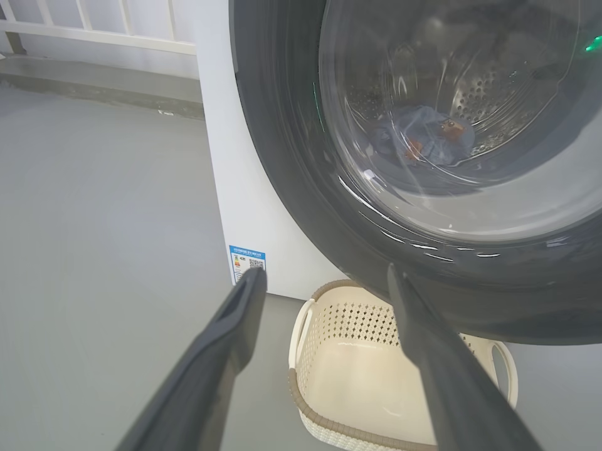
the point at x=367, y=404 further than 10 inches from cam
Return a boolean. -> True
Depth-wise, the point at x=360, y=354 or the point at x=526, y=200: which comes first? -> The point at x=526, y=200.
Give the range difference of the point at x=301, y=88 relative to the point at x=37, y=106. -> -31.1 inches.
